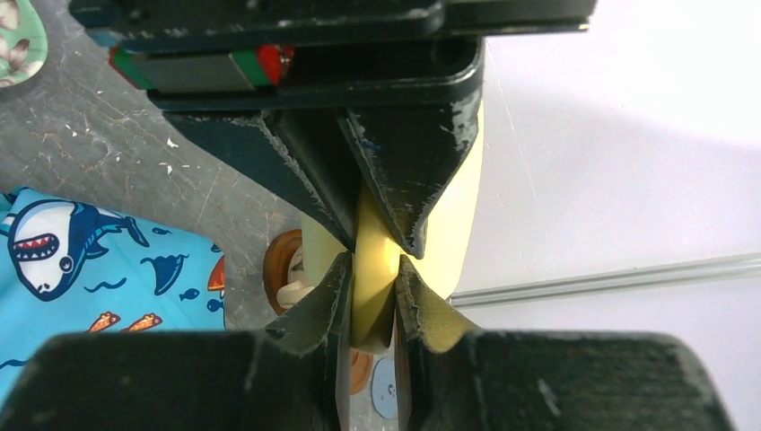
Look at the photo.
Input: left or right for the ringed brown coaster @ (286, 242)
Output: left
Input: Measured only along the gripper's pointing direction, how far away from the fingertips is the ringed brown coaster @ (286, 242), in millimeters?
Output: 169 mm
